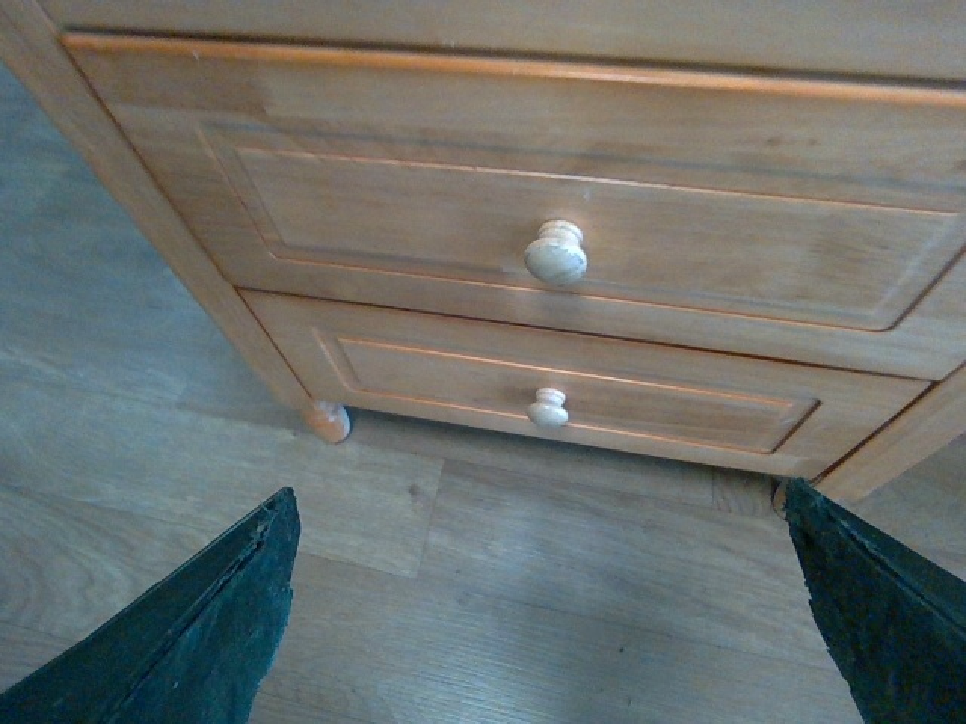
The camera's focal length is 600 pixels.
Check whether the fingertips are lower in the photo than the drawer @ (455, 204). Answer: Yes
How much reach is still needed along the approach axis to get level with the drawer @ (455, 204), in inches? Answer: 6.8 inches
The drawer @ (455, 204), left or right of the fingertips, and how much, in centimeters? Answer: Left by 2.0 centimeters
